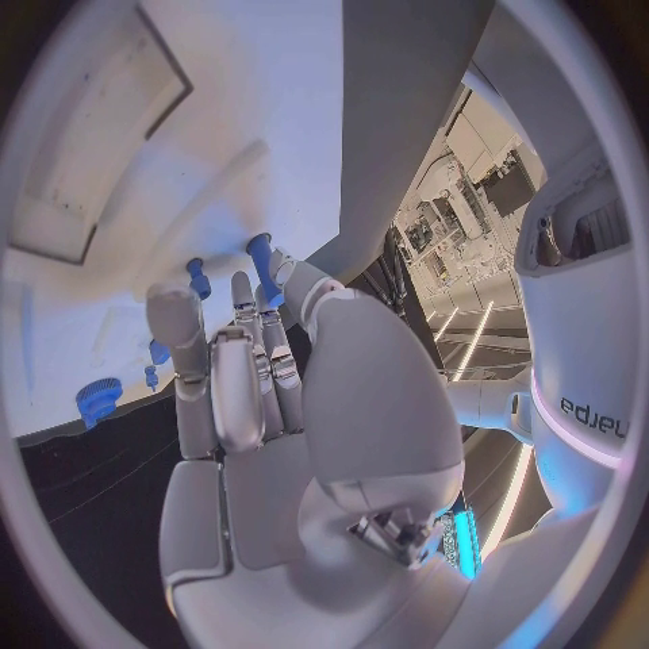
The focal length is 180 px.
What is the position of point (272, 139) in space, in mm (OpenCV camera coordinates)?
(-24, -76, 75)

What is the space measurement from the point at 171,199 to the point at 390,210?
30.8cm

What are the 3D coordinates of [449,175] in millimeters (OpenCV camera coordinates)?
(1620, -1481, 1634)

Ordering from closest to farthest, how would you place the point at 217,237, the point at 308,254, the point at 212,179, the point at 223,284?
the point at 212,179 < the point at 217,237 < the point at 223,284 < the point at 308,254

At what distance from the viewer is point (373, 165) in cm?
14.5

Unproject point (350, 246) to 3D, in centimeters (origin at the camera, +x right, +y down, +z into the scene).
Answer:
(5.7, -11.1, 31.5)

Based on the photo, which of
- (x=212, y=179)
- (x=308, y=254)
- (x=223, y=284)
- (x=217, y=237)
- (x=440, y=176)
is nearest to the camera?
(x=212, y=179)

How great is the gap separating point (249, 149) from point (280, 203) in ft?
0.161

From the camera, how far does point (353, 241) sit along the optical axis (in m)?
0.301

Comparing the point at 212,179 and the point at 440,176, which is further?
the point at 440,176

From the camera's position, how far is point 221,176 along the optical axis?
0.238 feet

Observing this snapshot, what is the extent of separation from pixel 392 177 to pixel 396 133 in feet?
0.231

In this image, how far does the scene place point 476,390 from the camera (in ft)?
1.049

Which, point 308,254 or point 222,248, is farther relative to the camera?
point 308,254

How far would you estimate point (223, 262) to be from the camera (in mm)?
127

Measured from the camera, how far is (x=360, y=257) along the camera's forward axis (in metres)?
0.437

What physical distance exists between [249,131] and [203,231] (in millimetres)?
53

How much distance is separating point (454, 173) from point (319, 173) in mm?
2667

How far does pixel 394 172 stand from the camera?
0.176 metres

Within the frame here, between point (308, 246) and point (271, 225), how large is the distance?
8.2 cm

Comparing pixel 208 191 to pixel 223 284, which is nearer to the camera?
pixel 208 191

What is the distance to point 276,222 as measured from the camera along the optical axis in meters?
0.135

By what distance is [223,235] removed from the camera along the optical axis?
0.106 meters
